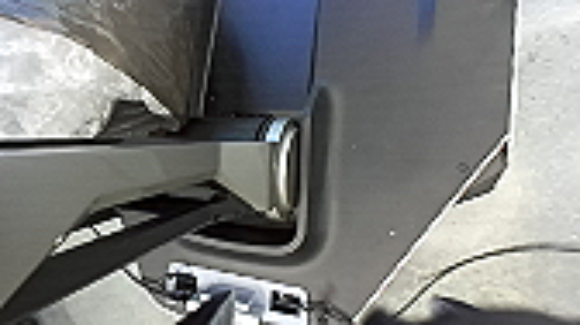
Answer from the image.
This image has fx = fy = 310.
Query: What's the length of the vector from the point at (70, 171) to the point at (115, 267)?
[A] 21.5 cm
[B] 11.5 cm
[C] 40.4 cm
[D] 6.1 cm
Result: [D]
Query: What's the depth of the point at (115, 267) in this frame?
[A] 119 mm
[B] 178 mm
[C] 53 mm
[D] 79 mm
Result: [B]
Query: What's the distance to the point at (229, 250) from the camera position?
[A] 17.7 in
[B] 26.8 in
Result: [A]
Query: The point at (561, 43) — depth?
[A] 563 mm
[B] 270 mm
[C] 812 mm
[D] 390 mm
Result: [A]
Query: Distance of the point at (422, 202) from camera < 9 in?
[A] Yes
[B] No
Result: [B]
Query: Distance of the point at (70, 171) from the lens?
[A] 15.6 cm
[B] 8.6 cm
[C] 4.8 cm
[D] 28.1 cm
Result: [A]
